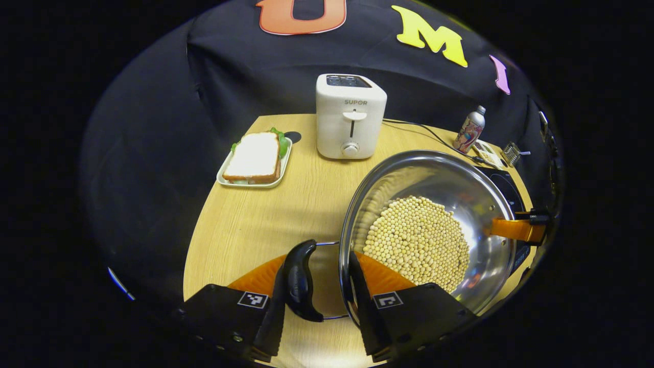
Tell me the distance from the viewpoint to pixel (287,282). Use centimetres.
About 9.2 cm

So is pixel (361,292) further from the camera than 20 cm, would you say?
No

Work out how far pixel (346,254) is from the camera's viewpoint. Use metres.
About 0.113 m

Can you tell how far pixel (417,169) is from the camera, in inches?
About 7.2 in

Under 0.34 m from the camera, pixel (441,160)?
Yes

